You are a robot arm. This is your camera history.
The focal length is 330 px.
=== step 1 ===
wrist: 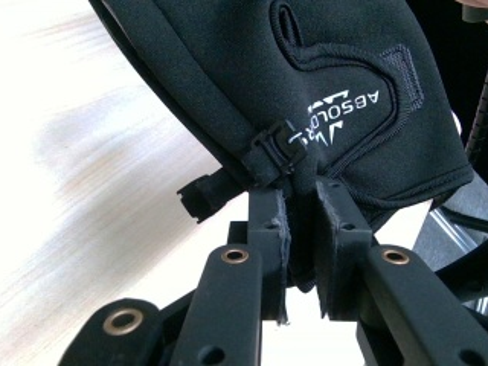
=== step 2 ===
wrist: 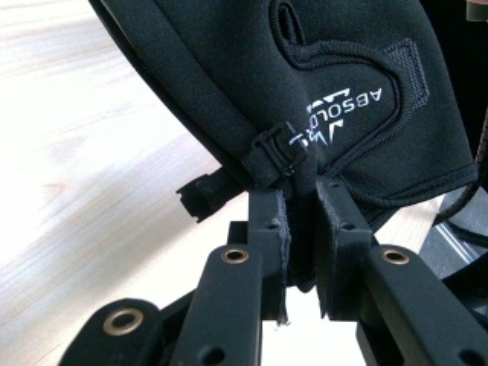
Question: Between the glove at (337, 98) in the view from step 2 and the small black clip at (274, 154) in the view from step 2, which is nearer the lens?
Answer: small black clip

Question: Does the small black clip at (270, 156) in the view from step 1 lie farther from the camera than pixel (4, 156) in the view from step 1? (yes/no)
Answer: No

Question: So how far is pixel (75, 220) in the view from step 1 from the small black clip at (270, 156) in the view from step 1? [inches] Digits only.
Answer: 5.7

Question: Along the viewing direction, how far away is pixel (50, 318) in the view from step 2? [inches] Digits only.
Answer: 7.2

